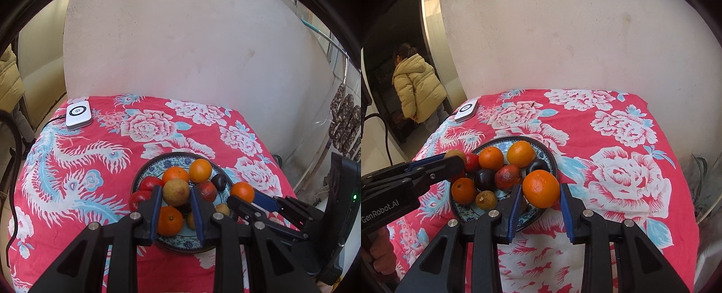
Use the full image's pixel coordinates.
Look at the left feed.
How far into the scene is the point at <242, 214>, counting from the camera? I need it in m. 0.127 meters
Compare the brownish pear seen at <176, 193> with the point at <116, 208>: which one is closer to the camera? The brownish pear seen at <176, 193>
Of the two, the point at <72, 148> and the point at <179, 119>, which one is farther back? The point at <179, 119>
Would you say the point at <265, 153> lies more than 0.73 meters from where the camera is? No
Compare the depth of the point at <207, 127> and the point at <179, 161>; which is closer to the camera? The point at <179, 161>
